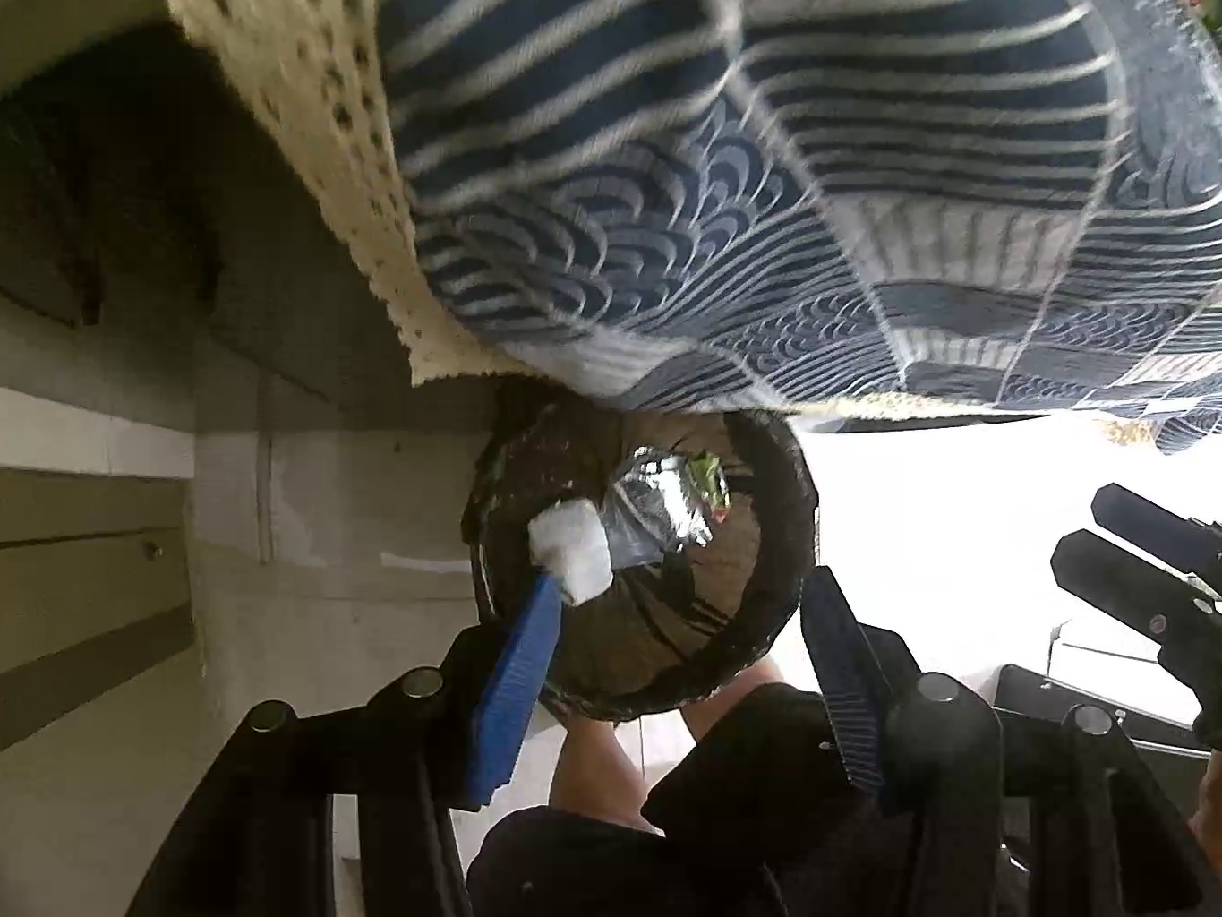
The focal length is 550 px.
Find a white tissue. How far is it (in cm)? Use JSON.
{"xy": [569, 537], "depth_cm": 40.5}
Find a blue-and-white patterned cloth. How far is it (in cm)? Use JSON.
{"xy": [743, 124], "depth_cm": 9.5}
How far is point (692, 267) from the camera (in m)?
0.141
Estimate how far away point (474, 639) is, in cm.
9.0
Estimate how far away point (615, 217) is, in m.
0.100
